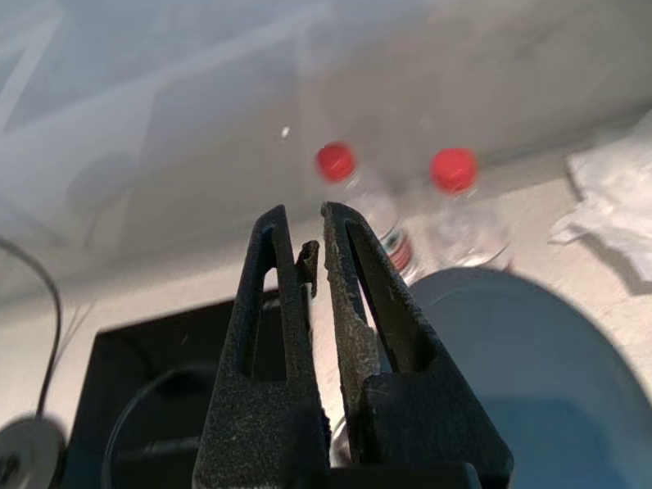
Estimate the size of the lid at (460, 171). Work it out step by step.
Real size: about 3.2 cm
Opposite edges: (430, 171), (477, 171)
Size in the image = 477 - 430 = 47 px
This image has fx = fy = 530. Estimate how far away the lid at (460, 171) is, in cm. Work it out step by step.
Distance from the camera = focal length * real size / size in the image = 530 * 3.2 / 47 = 36.1 cm
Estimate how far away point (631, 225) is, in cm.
48.8
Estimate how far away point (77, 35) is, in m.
0.47
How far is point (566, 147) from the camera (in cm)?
55.4
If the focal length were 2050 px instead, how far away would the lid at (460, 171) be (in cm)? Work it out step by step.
Distance from the camera = focal length * real size / size in the image = 2050 * 3.2 / 47 = 139.6 cm
